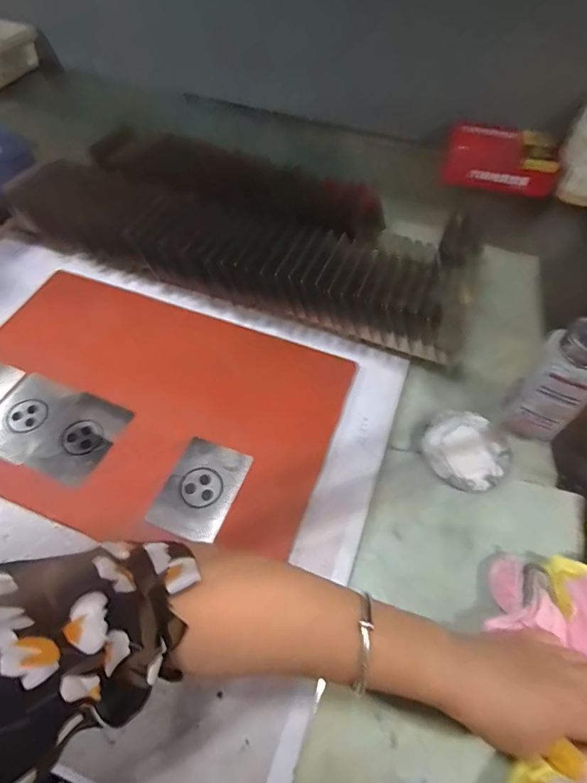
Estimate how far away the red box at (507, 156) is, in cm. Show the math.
Edges: (445, 152), (560, 168)
Real size ≈ 18.1 cm
Apparent size = √((560 − 445)² + (168 − 152)²) = 116 px
Focal length ≈ 440 px
Depth = focal length × real size / apparent size = 440 × 18.1 / 116 = 68.7 cm
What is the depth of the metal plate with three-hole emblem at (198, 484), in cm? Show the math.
Edges: (222, 445), (177, 537)
Real size ≈ 9.0 cm
Apparent size = √((222 − 177)² + (537 − 445)²) = 102 px
Depth = focal length × real size / apparent size = 440 × 9.0 / 102 = 38.8 cm
